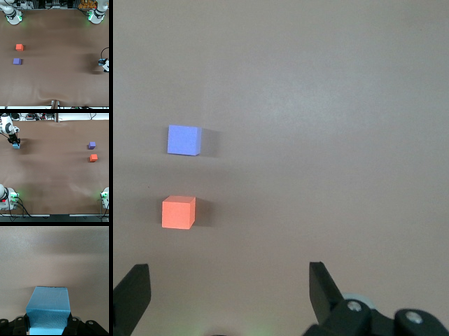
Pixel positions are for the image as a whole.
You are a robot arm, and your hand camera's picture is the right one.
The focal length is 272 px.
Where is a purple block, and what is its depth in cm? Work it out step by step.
Location: (184, 138)
Edge pixels: (183, 155), (185, 126)
Size in the image = √((185 - 183)² + (155 - 126)²) = 29 px
True size ≈ 6.2 cm
Depth = focal length × true size / size in the image = 272 × 6.2 / 29 = 58.2 cm
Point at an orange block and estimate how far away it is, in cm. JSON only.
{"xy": [178, 213], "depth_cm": 59.9}
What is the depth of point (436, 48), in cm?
59.2
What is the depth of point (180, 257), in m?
0.676
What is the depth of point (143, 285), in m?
0.148
